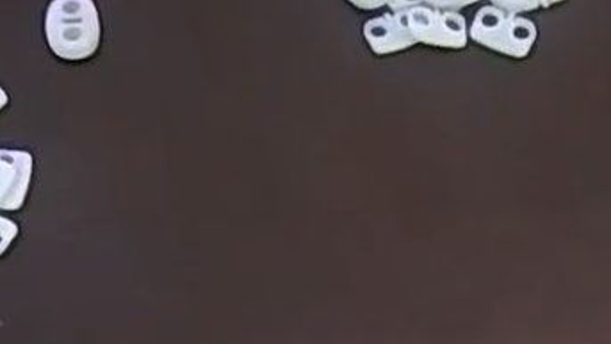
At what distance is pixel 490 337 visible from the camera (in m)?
0.306

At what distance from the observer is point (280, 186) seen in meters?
0.333

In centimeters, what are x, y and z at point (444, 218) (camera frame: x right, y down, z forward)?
(3.9, 1.3, 32.4)

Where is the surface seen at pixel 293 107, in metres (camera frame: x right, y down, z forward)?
(-0.004, -0.019, 0.342)

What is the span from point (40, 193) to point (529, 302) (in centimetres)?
13.8

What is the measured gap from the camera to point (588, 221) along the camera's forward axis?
1.036 feet

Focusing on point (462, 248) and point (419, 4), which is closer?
point (462, 248)

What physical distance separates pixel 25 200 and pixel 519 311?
0.139 meters

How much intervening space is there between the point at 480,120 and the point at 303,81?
53mm

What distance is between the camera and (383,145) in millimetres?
336

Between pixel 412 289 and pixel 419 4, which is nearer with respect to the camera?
pixel 412 289

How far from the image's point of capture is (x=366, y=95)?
13.48 inches

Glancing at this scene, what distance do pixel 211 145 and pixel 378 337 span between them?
0.076 metres

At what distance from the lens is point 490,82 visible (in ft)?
1.126

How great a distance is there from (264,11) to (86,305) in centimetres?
10.7

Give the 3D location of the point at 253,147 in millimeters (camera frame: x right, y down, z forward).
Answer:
(-15, -7, 338)

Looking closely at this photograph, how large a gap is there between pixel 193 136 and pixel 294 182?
33 millimetres

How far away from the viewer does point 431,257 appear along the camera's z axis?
31.9 centimetres

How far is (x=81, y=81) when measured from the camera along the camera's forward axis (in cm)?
34.3

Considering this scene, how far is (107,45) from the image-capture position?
1.148 ft
